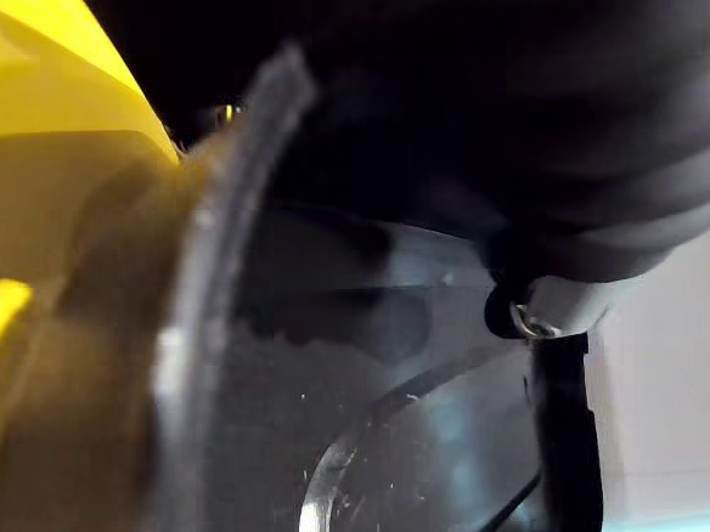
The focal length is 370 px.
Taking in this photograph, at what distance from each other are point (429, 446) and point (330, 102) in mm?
121

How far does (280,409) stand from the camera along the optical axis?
0.09 m

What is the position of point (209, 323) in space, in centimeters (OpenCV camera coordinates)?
(-3.3, 1.3, 8.3)

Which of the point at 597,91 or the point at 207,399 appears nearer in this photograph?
the point at 597,91

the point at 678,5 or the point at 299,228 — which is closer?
the point at 678,5

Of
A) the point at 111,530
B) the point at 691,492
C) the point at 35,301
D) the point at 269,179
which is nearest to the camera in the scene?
the point at 111,530

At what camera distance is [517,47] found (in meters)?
0.07

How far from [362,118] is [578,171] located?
40 millimetres

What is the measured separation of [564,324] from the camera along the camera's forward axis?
0.10 m

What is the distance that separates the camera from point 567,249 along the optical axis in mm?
79

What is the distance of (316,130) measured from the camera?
0.255 ft

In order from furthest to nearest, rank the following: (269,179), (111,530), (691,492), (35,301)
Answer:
(691,492), (269,179), (35,301), (111,530)

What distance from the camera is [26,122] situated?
0.07 m

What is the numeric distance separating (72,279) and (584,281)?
0.10 metres

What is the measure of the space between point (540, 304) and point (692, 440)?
0.63m

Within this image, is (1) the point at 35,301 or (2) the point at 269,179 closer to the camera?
(1) the point at 35,301

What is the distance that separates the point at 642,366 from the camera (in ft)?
1.75

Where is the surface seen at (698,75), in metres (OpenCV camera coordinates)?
(0.045, -0.025, 0.048)

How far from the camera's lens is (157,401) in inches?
1.57

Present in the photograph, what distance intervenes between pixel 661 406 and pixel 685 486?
4.40 inches

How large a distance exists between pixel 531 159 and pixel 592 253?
3.0 centimetres

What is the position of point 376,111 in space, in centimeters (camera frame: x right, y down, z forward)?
(0.4, -2.9, 7.1)

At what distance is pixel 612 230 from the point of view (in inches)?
2.73
